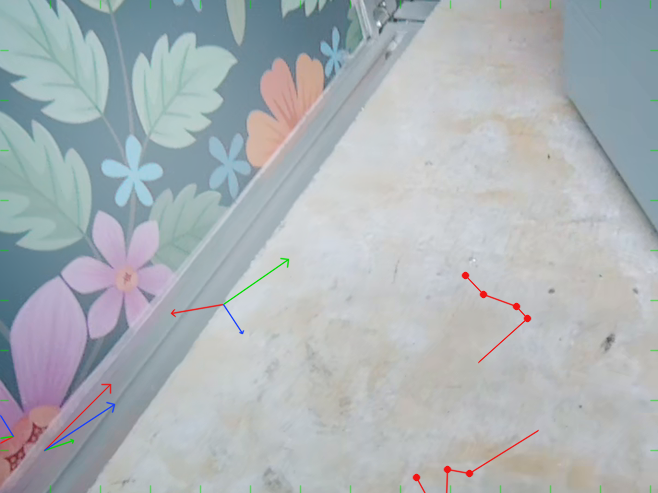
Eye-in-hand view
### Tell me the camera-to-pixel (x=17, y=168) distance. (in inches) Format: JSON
{"answer_in": 12.6}

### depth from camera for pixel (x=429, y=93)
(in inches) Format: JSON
{"answer_in": 15.4}

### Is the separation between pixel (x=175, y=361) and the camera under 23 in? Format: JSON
{"answer": true}

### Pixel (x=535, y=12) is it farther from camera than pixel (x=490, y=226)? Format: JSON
{"answer": true}

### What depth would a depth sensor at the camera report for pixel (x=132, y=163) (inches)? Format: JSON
{"answer_in": 14.2}

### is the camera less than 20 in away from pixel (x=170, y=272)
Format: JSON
{"answer": true}

